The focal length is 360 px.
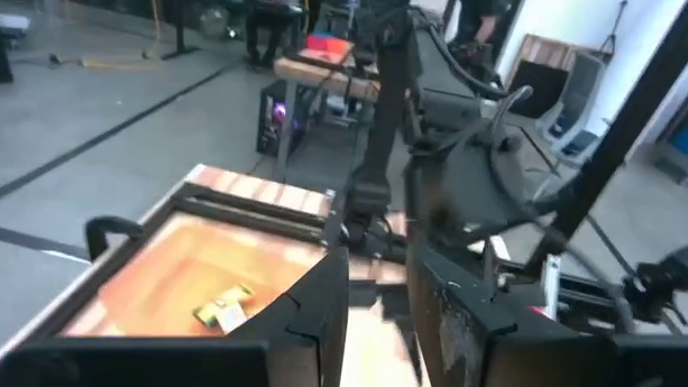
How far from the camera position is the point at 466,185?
0.273 meters

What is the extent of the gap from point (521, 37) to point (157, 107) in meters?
4.068

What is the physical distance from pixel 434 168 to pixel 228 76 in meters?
4.271

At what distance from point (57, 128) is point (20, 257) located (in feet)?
4.375

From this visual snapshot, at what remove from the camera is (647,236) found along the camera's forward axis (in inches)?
111.33

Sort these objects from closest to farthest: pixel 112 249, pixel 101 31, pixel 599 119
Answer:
pixel 112 249
pixel 599 119
pixel 101 31

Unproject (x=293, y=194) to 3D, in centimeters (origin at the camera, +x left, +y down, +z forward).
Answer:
(11.9, 0.3, 86.1)

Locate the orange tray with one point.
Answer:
[179, 261]

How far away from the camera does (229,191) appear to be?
0.822 metres

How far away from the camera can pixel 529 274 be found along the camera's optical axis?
0.701m

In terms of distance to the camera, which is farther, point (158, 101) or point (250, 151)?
point (158, 101)

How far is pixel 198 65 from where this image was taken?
166.98 inches

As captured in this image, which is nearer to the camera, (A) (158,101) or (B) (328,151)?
(B) (328,151)

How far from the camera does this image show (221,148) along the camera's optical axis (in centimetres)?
273.1

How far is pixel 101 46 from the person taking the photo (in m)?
4.195

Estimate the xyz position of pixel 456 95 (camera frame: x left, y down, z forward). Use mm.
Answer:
(-109, -95, 352)

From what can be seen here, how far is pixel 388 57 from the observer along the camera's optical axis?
1.806 ft

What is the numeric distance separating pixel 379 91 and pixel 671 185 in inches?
187.18
